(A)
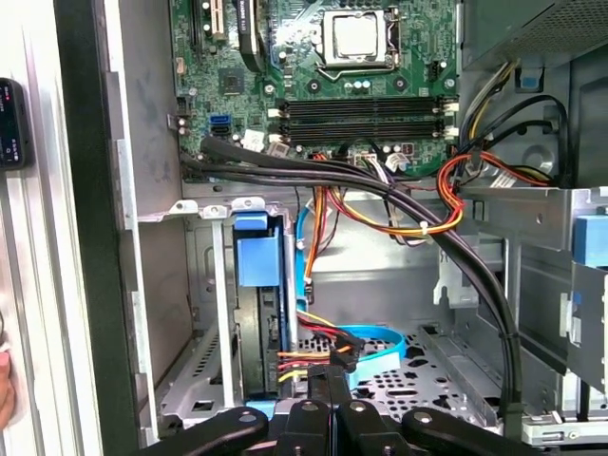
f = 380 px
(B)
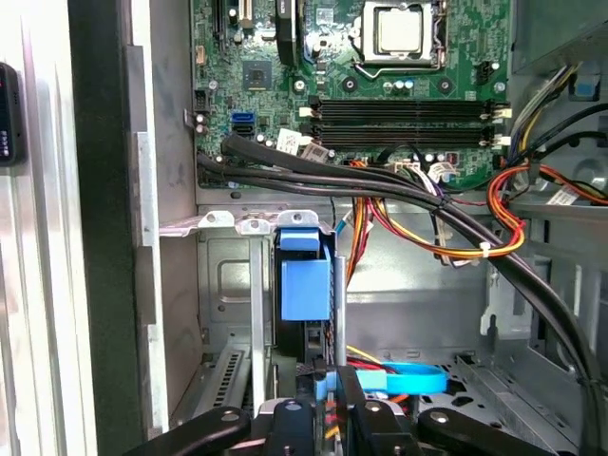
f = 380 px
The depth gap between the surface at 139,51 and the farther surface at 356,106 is 14.8cm.
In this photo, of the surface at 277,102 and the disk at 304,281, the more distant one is the surface at 277,102.
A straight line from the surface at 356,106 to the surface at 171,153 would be 14.2cm long.
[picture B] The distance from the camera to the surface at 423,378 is 16.3cm.
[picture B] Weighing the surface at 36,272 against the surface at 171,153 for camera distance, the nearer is the surface at 171,153.
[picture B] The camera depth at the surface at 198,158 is 28.2cm.
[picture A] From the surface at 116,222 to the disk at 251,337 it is 9.3cm.
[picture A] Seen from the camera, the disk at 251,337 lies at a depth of 21.0cm.
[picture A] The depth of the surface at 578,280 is 18.9cm.
